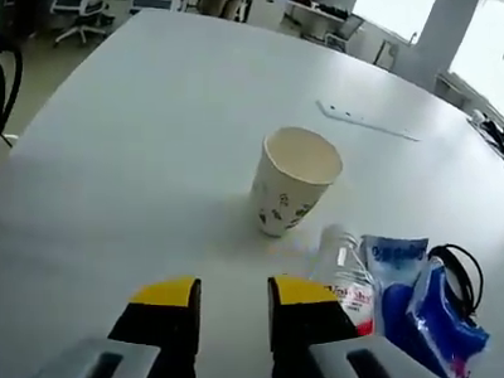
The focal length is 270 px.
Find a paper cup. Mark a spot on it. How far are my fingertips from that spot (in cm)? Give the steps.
Where the fingertips would meet: pixel (230, 264), depth ≈ 12.4 cm
Paper cup: pixel (300, 164), depth ≈ 23.3 cm
Ahead = object depth - fingertip depth = 23.3 - 12.4 = 10.9 cm
Right of the fingertips ≈ 6.1 cm
Down from the fingertips ≈ -4.9 cm
Total distance = √(ahead² + right² + down²) = √(10.9² + 6.1² + (-4.9)²) = 13.4 cm
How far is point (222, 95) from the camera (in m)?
0.410
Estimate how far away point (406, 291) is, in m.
0.198
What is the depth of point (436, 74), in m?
1.448
